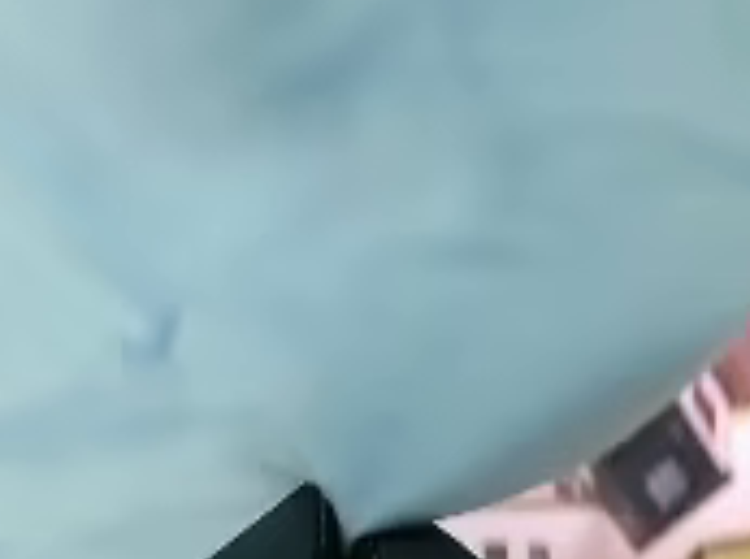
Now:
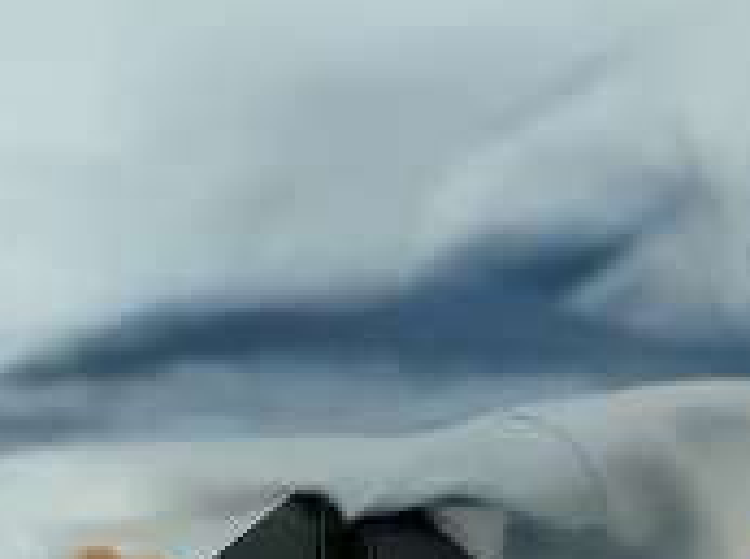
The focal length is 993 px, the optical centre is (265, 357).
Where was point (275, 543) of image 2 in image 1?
on the gripper
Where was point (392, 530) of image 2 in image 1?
on the gripper
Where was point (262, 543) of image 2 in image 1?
on the gripper
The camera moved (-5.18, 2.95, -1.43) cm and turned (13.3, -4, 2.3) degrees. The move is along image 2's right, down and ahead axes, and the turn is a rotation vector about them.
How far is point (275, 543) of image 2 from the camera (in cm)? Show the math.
Same point in image 1: it moves with the camera, so can't triangulate
Depth ≈ 13.2 cm
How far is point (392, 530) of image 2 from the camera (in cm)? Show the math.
Same point in image 1: it moves with the camera, so can't triangulate
Depth ≈ 13.8 cm
